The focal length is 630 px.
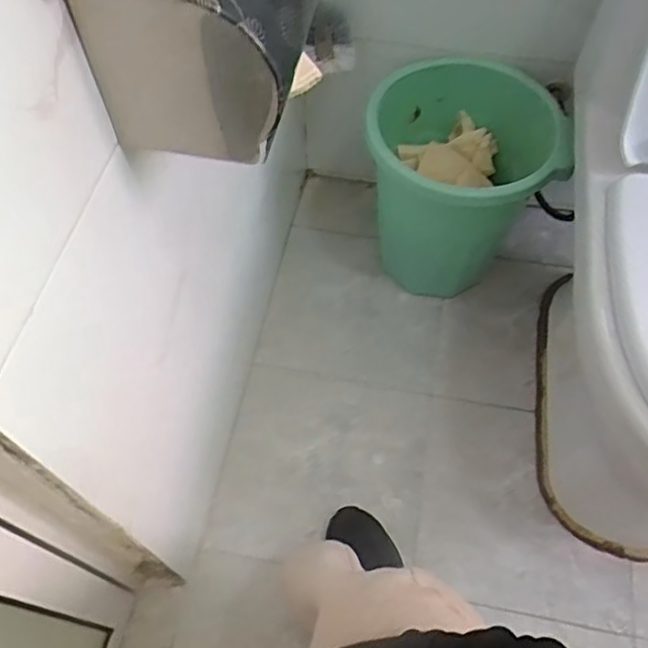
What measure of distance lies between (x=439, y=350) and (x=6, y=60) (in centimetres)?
84.4

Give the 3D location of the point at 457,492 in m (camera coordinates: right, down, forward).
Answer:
(0.201, 0.254, 0.941)

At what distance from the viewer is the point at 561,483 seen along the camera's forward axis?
98.3 cm

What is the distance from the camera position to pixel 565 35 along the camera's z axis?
0.86 meters

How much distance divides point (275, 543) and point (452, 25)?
0.83m

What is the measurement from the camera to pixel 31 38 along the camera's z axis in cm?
33.1

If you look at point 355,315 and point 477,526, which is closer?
point 477,526

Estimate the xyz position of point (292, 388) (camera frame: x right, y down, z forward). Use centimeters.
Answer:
(-5.2, 10.5, 102.1)

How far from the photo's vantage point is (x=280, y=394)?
1017mm

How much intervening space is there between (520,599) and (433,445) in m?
0.25

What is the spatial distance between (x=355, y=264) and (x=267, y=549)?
52.2cm

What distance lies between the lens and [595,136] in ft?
2.46

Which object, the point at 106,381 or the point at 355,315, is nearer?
the point at 106,381

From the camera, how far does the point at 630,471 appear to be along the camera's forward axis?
66.7 cm

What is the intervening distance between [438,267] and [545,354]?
22.4 centimetres

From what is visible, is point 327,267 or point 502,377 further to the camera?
point 327,267

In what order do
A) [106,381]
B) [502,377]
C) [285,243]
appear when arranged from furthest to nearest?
[285,243]
[502,377]
[106,381]

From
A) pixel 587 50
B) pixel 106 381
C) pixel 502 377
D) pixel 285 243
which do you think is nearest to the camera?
pixel 106 381

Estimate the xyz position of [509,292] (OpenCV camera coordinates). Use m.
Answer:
(0.332, -0.056, 1.118)

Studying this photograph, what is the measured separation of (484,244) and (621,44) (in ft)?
1.12

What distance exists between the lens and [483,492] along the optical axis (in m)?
0.96

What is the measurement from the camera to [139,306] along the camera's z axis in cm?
55.2

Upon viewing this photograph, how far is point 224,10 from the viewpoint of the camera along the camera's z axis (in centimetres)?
33.6
